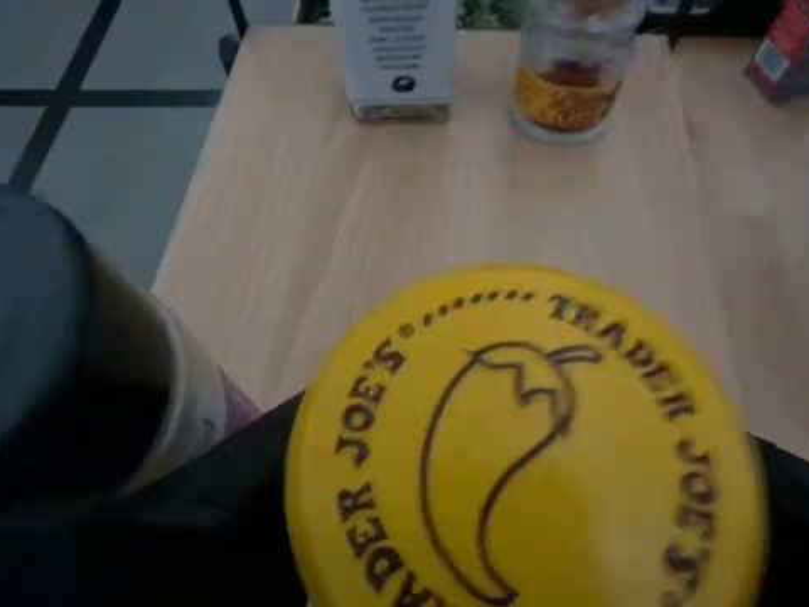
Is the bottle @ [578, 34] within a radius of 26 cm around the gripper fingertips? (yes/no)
yes
